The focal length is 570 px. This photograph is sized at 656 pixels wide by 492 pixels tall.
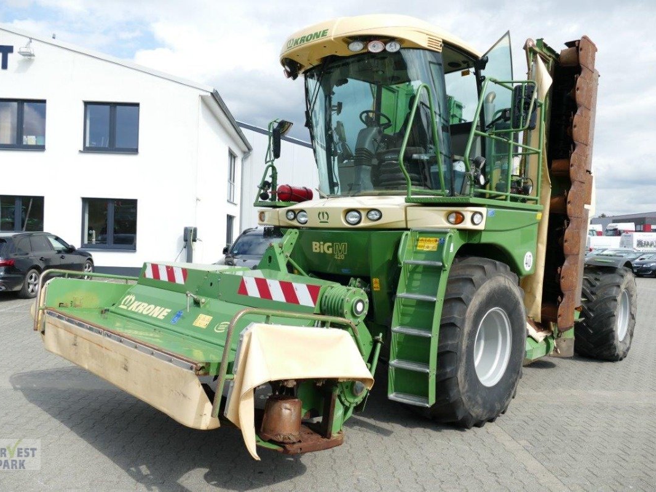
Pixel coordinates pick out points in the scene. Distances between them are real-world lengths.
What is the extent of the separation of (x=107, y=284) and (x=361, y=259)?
239cm

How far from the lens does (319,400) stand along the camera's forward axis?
3.62 m

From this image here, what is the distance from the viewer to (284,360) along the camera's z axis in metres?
3.17

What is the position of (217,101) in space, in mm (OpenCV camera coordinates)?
(-3359, -4401, 17534)

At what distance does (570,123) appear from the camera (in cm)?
576

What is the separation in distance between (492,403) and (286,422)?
2.09 metres

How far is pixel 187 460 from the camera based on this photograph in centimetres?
388

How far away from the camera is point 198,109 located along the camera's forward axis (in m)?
16.5

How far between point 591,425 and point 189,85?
14.5 metres

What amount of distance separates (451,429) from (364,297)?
4.80 feet

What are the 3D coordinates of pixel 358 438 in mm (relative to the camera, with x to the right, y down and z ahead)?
(229, 1462, 4376)

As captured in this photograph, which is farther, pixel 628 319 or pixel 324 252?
pixel 628 319

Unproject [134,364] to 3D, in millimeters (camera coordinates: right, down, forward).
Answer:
(-1204, 738, 3580)

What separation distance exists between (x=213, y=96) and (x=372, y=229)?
13.4 meters

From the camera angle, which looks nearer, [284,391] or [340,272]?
[284,391]

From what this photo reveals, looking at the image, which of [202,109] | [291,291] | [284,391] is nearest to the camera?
[284,391]

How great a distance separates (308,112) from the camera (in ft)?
18.8

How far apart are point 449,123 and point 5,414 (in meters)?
4.54

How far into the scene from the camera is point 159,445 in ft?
13.6

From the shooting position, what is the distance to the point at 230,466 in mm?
3795

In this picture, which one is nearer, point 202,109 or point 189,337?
point 189,337

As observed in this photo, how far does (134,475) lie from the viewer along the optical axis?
3667 millimetres

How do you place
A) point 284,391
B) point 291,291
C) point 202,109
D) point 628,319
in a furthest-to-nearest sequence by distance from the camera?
point 202,109, point 628,319, point 291,291, point 284,391
